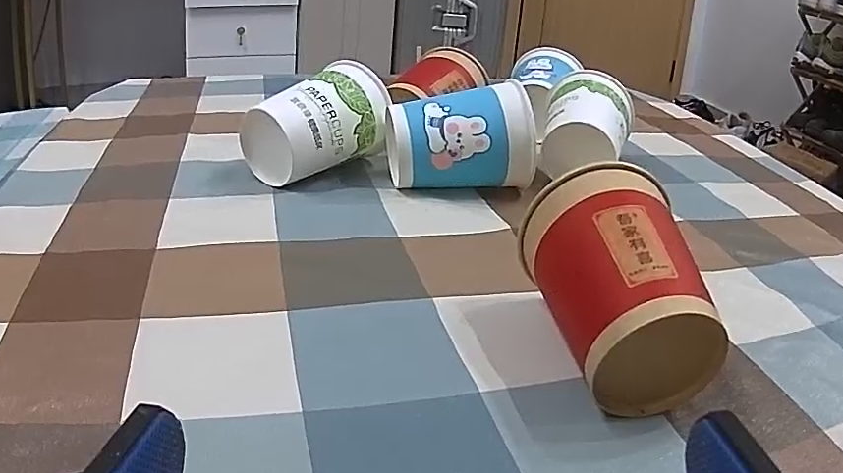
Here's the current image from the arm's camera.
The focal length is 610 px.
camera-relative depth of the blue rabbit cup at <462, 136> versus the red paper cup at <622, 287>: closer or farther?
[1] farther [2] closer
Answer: 1
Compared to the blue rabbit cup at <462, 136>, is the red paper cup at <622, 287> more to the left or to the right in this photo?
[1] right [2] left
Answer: 1
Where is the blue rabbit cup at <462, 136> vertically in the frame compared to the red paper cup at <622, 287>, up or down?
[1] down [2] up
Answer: 2
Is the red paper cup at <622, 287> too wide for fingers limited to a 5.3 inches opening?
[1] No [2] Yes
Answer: 1
